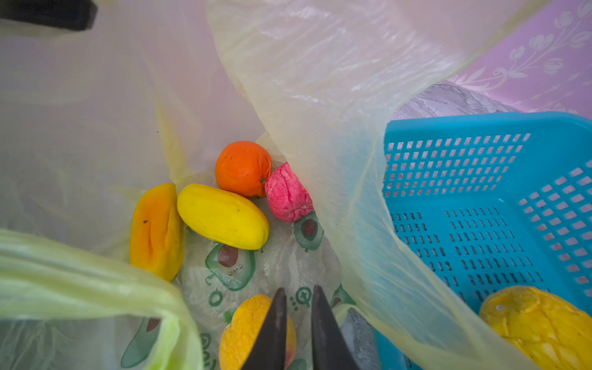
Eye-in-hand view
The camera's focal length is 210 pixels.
If you stood where the camera is, facing the same way, which way, right or left, would you turn your head to look straight at the teal perforated plastic basket at (488, 189)?
Options: right | left
Answer: right
If a tool sits on the right side of the yellow oval fruit at (220, 215) in the camera's view and pushes it sideways, will the yellow oval fruit at (220, 215) move away from the gripper?
Options: yes | no
Answer: yes
